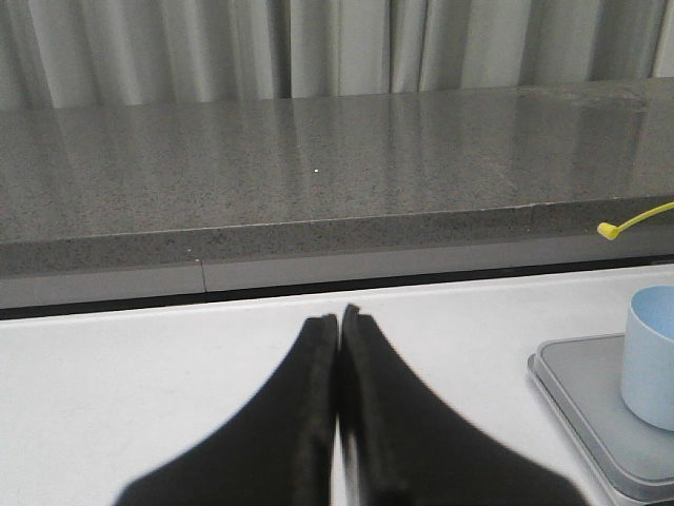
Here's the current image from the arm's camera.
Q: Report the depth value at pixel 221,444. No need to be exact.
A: 0.07 metres
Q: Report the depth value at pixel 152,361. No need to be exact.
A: 0.50 metres
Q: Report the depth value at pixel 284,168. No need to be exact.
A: 0.71 metres
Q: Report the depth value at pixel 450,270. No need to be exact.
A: 0.61 metres
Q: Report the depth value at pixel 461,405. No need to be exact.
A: 0.44 metres
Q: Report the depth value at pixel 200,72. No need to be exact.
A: 1.08 metres
